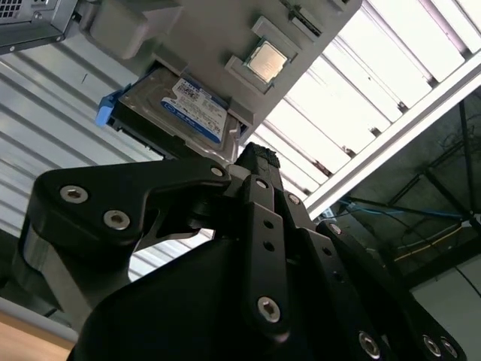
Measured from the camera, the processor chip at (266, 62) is 12.4 in away.
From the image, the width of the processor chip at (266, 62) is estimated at 1.3 in.
